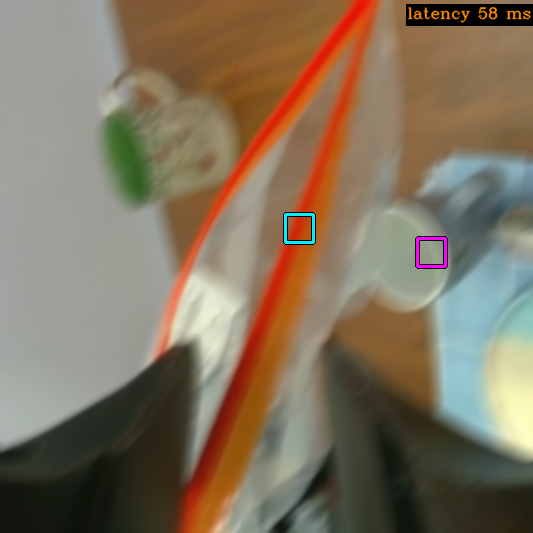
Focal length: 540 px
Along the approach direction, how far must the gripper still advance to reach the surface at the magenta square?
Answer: 6 inches
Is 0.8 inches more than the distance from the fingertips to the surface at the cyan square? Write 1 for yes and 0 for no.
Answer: 0
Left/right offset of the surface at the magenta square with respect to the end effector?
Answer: 4 inches right
